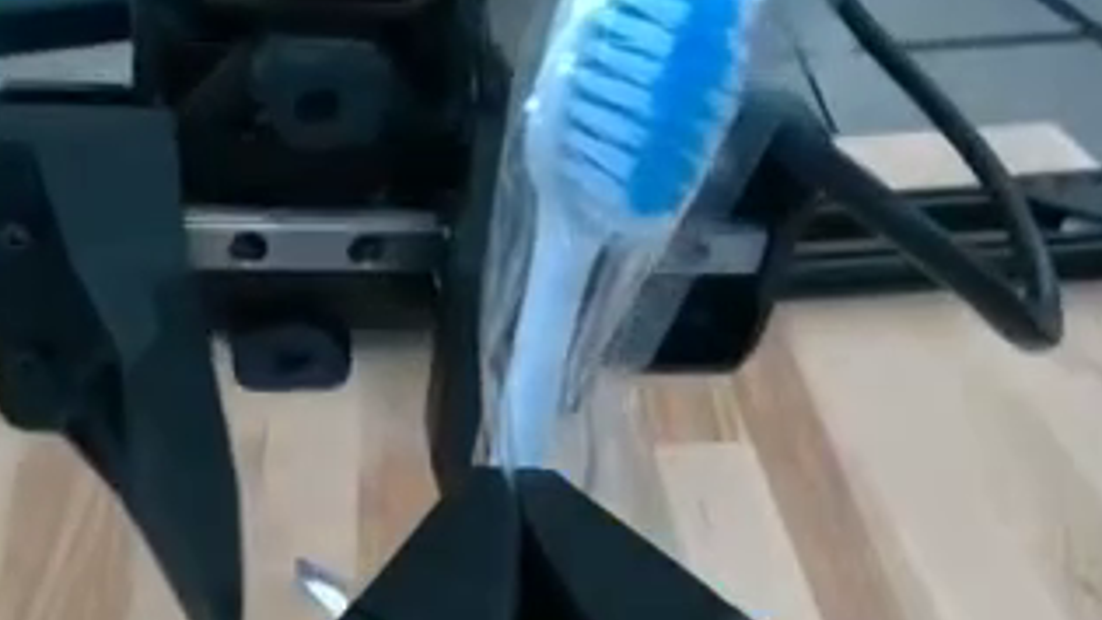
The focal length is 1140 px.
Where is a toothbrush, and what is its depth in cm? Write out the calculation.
Pixel: (638, 82)
Edge pixels: (525, 142), (691, 195)
Apparent size = sqrt((691 - 525)^2 + (195 - 142)^2) = 174 px
Physical size: about 1.7 cm
Distance = focal length * physical size / apparent size = 1140 * 1.7 / 174 = 11.1 cm
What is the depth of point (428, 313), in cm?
21.6
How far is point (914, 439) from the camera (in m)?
0.497
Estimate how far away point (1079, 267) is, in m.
0.581
